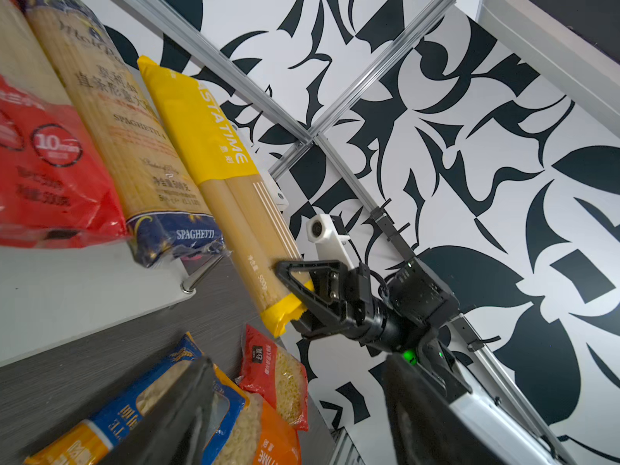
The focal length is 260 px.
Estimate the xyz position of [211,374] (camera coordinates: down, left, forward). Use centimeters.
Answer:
(4.4, 3.3, 8.7)

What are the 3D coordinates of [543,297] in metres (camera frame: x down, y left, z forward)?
(0.139, -0.532, 0.628)

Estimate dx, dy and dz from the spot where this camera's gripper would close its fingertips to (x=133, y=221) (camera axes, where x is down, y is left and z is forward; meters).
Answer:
(-0.054, 0.105, 0.060)

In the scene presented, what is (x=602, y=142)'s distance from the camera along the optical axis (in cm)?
59.1

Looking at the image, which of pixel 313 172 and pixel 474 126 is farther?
pixel 313 172

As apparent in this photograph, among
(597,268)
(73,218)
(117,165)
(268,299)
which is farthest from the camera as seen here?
(597,268)

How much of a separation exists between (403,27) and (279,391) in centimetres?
94.5

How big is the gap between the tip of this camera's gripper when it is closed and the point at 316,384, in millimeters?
837

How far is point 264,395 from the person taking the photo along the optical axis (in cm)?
57.3

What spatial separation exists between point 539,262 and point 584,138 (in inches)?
10.84

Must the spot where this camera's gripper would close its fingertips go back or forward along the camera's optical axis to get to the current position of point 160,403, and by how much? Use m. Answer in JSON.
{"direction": "back", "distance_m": 0.027}

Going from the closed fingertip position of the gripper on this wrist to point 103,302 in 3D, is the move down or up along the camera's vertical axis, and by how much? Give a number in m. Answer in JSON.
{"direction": "down", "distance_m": 0.056}

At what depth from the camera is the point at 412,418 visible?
81mm

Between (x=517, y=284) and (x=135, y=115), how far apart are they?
80.0cm

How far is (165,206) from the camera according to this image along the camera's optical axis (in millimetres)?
175

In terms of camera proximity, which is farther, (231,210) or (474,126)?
(474,126)

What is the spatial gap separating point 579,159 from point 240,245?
77.7cm

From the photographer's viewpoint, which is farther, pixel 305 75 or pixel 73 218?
pixel 305 75

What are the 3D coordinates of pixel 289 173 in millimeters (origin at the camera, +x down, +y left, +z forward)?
(-193, 71, 889)

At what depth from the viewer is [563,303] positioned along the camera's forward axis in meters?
0.61

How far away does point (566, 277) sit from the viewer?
0.61m

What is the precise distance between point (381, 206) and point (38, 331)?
0.74 meters

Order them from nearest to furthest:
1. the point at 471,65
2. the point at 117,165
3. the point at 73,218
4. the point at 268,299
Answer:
the point at 73,218 < the point at 117,165 < the point at 268,299 < the point at 471,65

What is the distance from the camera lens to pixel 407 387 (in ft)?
0.27

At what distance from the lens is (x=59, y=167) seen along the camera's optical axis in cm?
12.8

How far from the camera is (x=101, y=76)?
0.631 ft

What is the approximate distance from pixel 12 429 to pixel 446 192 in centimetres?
88.5
